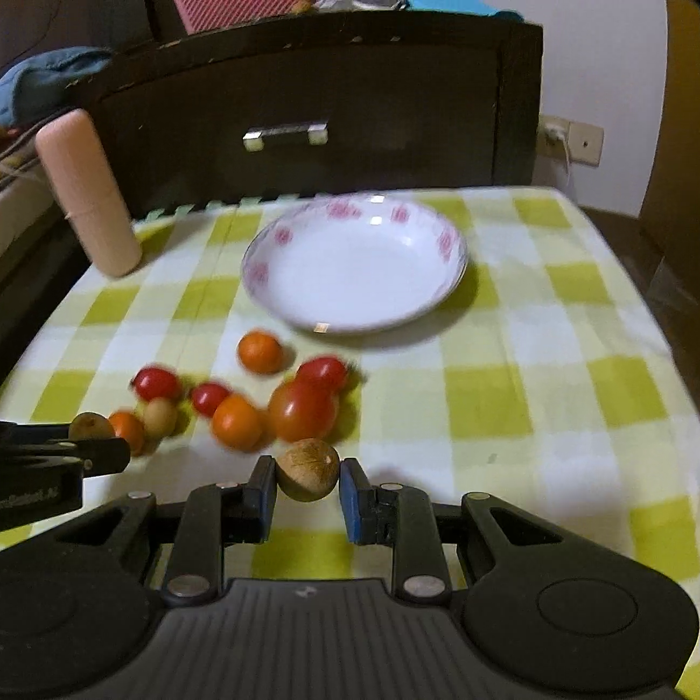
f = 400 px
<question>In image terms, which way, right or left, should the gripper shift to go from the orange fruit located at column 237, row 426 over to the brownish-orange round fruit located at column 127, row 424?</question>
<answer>left</answer>
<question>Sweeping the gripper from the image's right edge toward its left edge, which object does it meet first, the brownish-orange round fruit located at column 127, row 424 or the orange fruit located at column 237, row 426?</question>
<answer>the orange fruit</answer>
